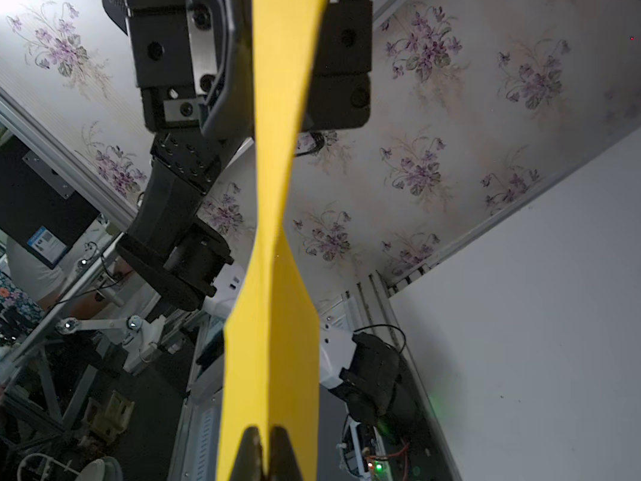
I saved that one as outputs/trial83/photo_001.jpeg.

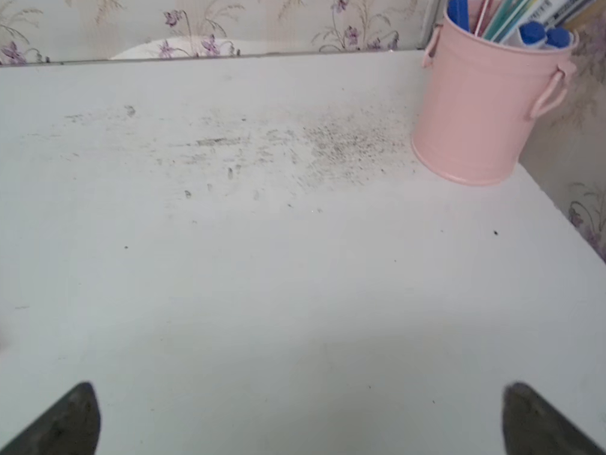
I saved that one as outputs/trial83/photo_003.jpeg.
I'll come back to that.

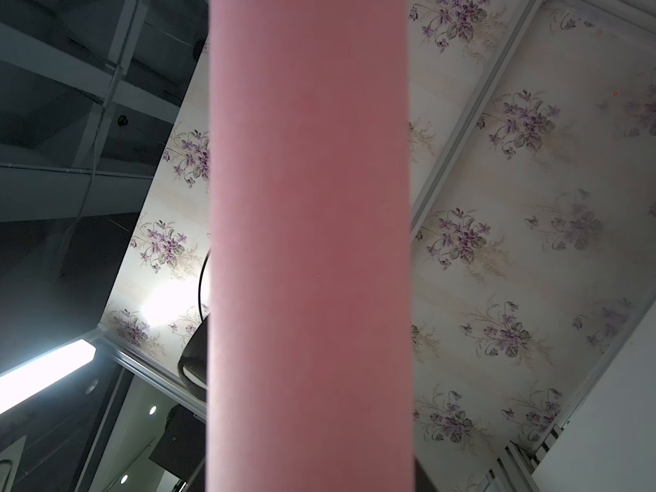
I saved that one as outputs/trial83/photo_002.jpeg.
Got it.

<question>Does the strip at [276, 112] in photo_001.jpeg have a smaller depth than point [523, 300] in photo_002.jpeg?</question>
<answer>Yep.</answer>
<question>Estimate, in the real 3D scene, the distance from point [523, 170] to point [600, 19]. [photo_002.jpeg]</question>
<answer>26.1 cm.</answer>
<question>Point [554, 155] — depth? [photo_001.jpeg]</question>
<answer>80.1 cm.</answer>
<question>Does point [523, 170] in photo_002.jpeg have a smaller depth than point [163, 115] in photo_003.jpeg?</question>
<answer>Nope.</answer>
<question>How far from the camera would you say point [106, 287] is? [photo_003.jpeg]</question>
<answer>26.4 cm.</answer>
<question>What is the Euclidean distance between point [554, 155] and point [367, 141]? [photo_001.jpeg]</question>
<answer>34.1 cm.</answer>
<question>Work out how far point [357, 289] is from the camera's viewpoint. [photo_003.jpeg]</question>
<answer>27.7 cm.</answer>
